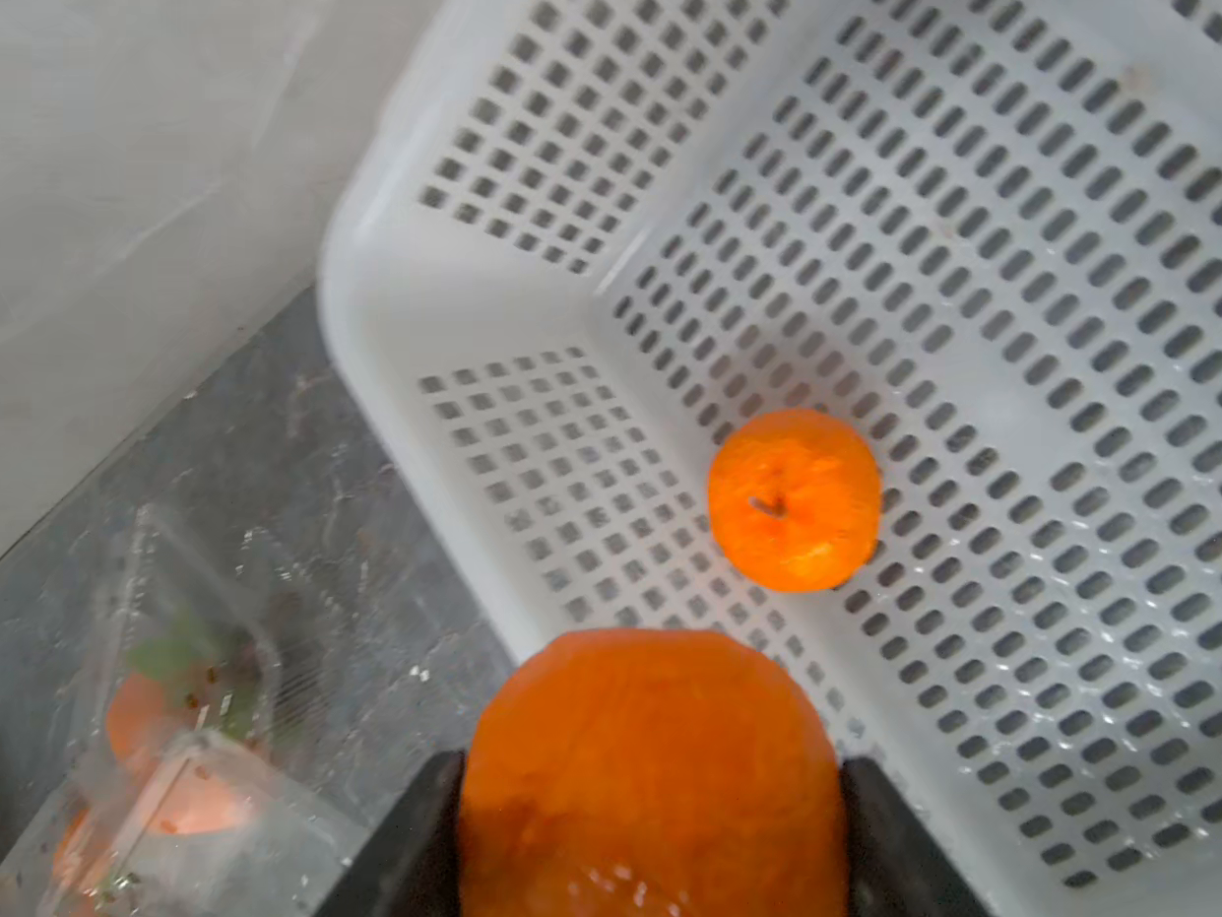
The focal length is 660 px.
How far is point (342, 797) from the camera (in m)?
0.377
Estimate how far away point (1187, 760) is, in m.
0.204
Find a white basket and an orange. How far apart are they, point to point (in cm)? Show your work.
White basket: pixel (1103, 151), depth ≈ 20.6 cm
Orange: pixel (650, 812), depth ≈ 7.4 cm
Offset across the image ≈ 18.3 cm
Depth offset = 20.6 - 7.4 = 13.2 cm
Straight-line distance = √(offset across the image² + depth offset²) = √(18.3² + 13.2²) = 22.6 cm
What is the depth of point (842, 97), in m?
0.239
